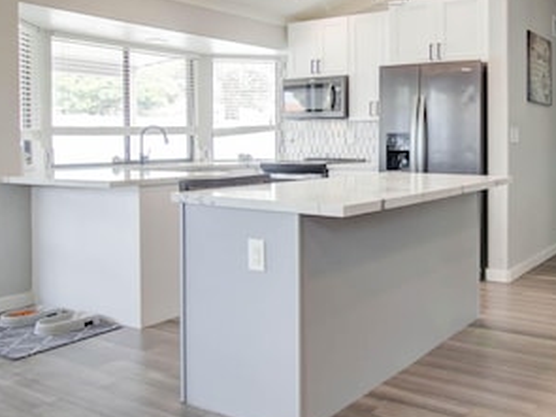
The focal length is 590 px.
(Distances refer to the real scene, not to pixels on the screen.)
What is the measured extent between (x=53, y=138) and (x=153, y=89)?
1.10 meters

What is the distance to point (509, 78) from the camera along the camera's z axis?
4.42m

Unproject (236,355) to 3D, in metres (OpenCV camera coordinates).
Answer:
(-0.15, 0.61, 2.60)

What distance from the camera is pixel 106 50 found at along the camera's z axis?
5624 millimetres

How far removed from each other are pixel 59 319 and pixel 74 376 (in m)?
0.84

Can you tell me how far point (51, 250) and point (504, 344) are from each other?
10.1ft

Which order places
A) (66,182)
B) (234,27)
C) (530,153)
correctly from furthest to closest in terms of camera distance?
(234,27) → (530,153) → (66,182)

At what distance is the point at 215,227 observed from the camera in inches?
103

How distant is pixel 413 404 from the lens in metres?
2.56

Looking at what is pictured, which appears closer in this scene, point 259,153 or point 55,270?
point 55,270

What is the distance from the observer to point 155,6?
17.1 feet

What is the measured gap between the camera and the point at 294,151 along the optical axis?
21.5ft

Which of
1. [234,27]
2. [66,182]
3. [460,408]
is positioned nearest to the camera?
[460,408]

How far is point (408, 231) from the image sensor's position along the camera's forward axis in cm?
294

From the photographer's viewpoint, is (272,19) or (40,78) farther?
(272,19)

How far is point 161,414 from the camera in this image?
8.83 ft

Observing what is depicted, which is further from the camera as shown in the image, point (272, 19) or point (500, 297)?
point (272, 19)

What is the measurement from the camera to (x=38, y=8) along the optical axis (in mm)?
4500

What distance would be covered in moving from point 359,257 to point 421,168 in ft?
7.88

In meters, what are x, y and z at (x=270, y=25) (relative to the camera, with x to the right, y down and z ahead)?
(-0.06, -1.91, 6.20)

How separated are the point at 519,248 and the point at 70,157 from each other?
3.84m

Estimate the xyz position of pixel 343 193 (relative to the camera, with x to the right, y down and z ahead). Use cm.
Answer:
(27, -6, 239)

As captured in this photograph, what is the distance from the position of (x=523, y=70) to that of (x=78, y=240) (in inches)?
142
